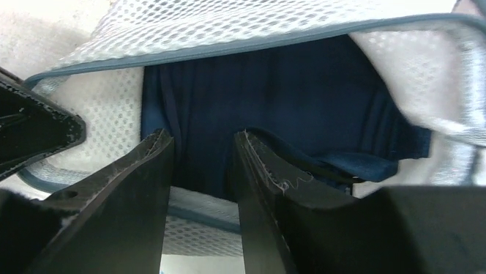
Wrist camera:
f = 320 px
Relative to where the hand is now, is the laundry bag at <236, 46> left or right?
right

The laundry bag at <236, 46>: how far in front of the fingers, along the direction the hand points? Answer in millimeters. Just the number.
13

